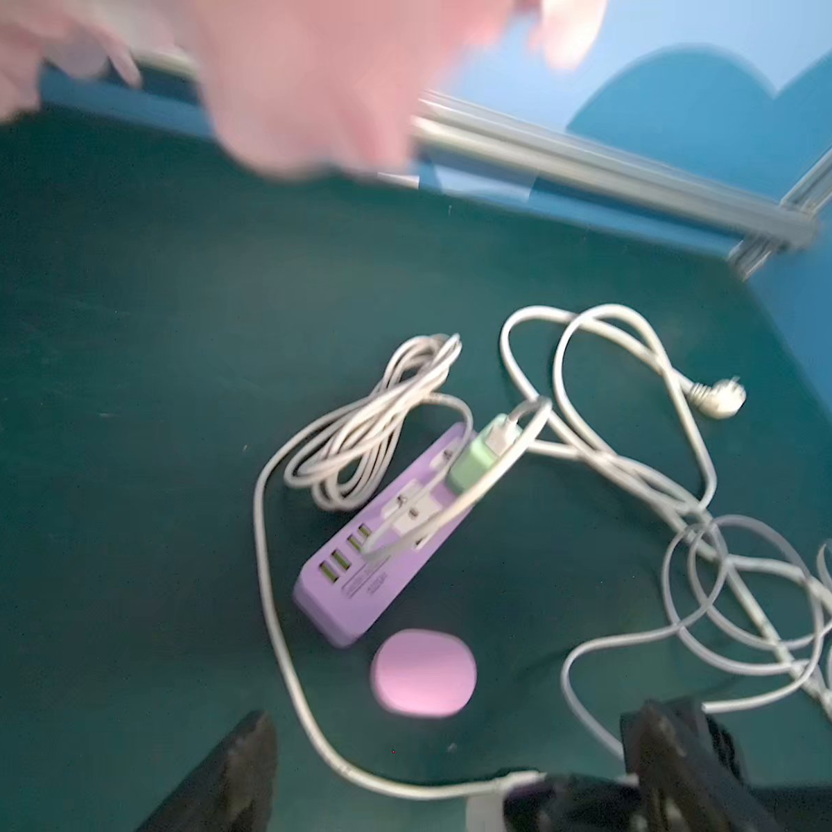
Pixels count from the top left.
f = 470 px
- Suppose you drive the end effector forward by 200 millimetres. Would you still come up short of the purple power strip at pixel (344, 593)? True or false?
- False
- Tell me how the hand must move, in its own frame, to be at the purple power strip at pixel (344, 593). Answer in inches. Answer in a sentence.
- The TCP reaches the purple power strip at pixel (344, 593) after a tool-frame translation of 2.3 inches left, 3.6 inches down and 5.2 inches forward.
